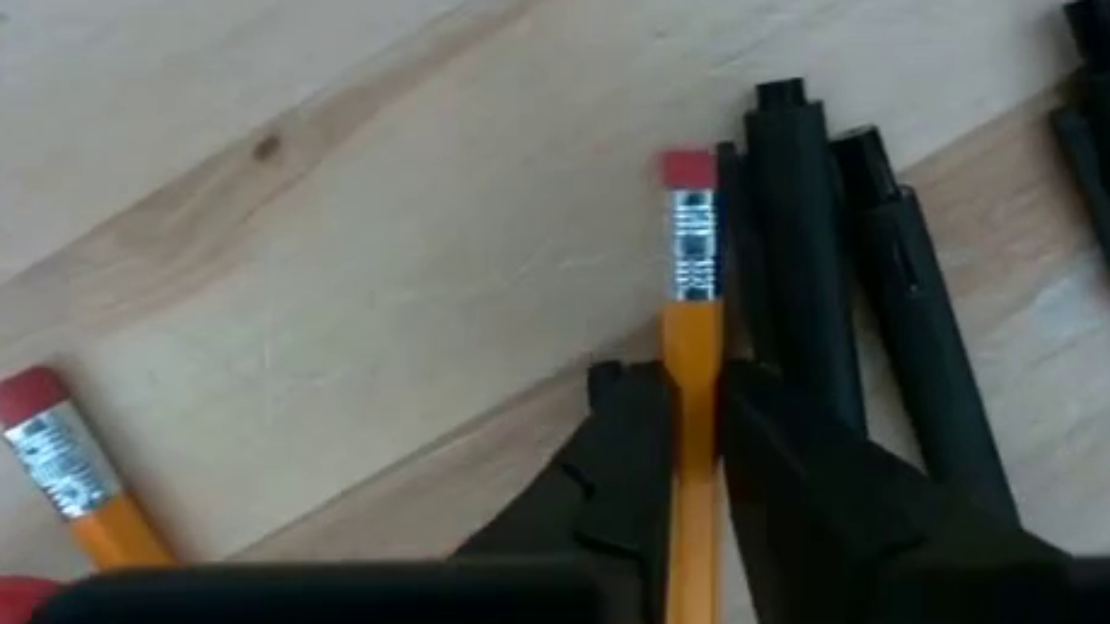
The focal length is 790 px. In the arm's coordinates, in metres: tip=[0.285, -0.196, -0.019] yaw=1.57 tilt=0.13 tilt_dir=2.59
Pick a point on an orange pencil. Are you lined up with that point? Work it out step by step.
Orange pencil: pixel (685, 293)
Spot straight below the gripper: (690, 385)
Error right in the picture: about -0.003 m
Error up in the picture: about 0.018 m
Picture right, in the arm's axes = (cos(yaw), sin(yaw)) = (cos(1.57), sin(1.57)) = (0.001, 1.000)
Picture up, in the arm's axes = (-sin(yaw), cos(yaw)) = (-1.000, 0.001)
Move = error right * picture right + error up * picture up = -0.003 * (0.001, 1.000) + 0.018 * (-1.000, 0.001) = (-0.018, -0.003) m
Goal = tip + move = (0.285, -0.196) + (-0.018, -0.003) = (0.267, -0.199) m
Distance to move = sqrt((-0.018)^2 + (-0.003)^2) = 0.018 m
Lined up (within 0.02 m)? 0.018 < 0.02, so yes
